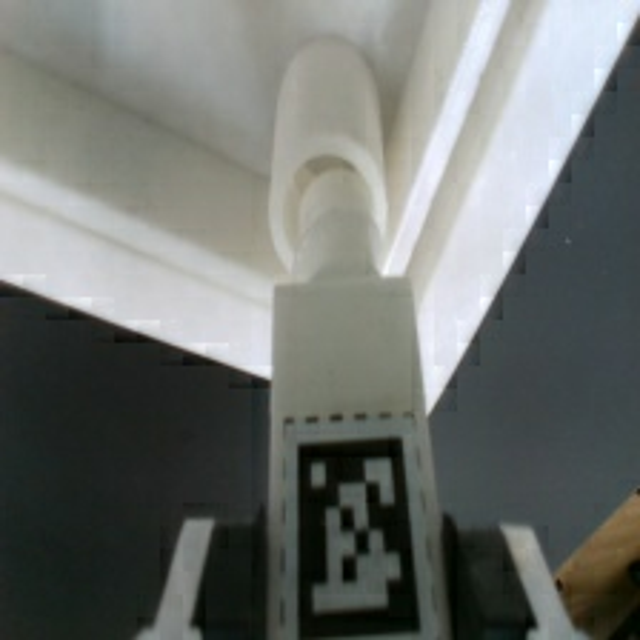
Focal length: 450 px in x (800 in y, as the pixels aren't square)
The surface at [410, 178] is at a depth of 0.124 meters.
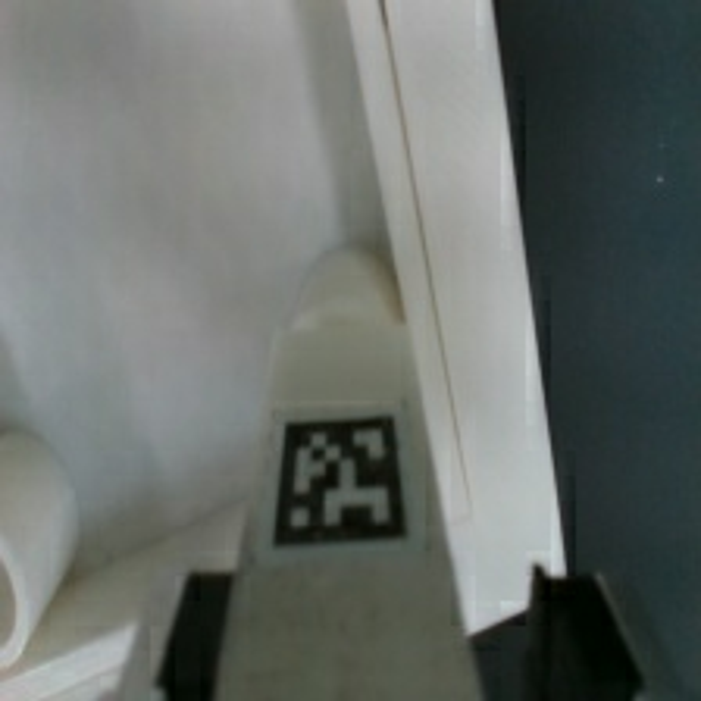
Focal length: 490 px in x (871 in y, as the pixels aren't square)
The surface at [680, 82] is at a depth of 0.128 meters.
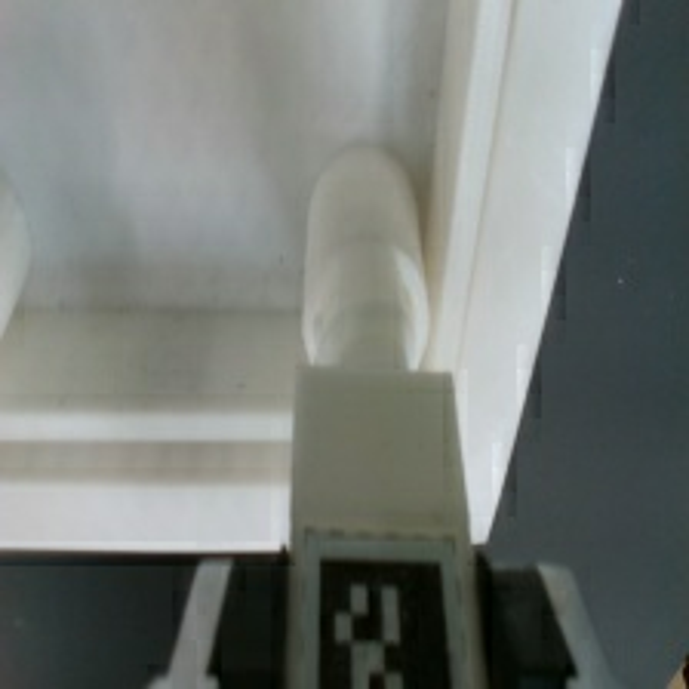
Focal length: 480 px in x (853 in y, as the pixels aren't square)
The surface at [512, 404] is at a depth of 0.148 meters.
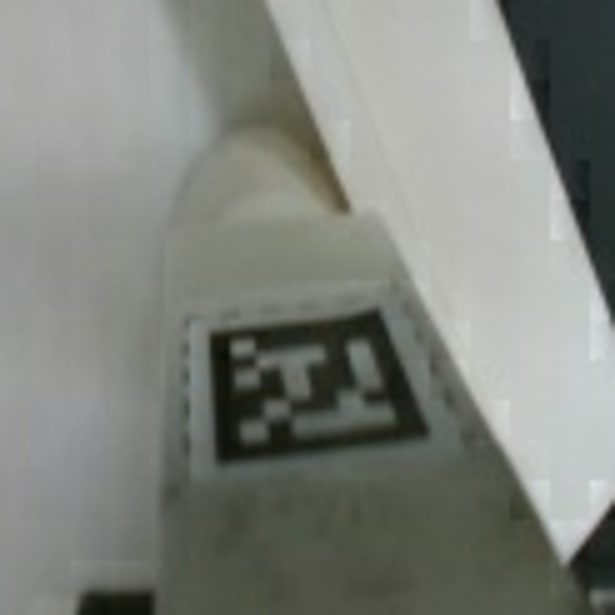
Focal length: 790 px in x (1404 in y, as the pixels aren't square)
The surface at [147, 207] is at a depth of 0.143 meters.
